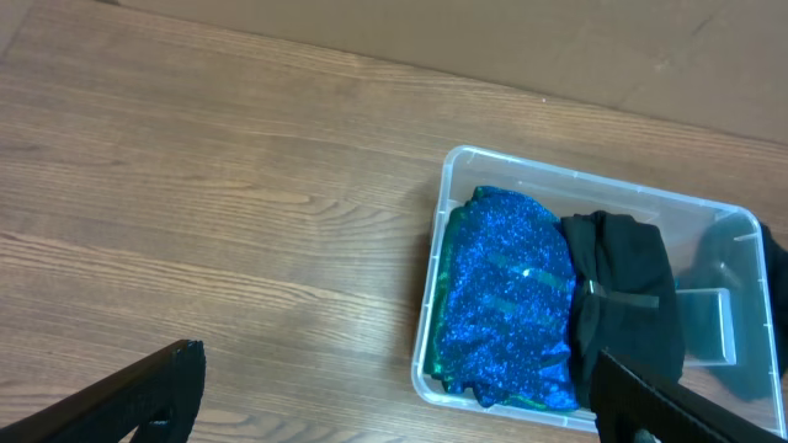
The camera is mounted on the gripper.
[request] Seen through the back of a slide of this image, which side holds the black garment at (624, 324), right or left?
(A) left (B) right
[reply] (A) left
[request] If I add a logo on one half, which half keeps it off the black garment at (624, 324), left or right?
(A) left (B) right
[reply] (A) left
